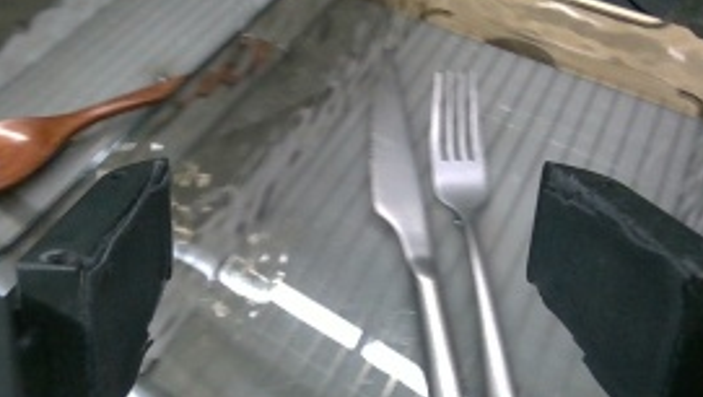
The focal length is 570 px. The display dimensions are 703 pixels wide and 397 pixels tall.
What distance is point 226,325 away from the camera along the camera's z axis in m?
0.22

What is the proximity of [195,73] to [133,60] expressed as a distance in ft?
0.42

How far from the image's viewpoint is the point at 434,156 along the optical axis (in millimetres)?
264

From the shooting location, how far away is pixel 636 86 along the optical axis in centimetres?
28.9

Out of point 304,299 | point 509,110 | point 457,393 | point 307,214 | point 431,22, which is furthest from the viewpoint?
point 431,22

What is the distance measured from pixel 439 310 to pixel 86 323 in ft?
0.56

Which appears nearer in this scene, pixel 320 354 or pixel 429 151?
pixel 320 354

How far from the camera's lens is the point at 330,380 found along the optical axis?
0.694 feet

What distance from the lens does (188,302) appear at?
0.22m

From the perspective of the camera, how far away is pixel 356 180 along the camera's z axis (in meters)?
0.26

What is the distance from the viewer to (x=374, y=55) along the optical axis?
0.931ft

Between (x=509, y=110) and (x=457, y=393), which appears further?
(x=509, y=110)

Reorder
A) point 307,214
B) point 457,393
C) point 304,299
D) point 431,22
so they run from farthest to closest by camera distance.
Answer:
point 431,22
point 307,214
point 304,299
point 457,393

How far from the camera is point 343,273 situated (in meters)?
0.23

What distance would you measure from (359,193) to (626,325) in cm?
17.8

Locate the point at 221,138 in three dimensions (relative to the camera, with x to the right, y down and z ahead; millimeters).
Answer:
(-49, -23, 210)

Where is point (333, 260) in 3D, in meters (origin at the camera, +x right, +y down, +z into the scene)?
(-0.008, 0.025, 0.237)

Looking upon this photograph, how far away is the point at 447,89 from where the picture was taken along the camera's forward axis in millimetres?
290

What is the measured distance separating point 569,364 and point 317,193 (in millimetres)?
118

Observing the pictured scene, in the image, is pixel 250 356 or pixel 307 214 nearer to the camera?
pixel 250 356

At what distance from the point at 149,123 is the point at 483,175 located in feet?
0.49

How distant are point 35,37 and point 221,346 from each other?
21.8cm

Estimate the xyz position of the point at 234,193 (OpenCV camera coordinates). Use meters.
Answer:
(-0.048, -0.002, 0.228)
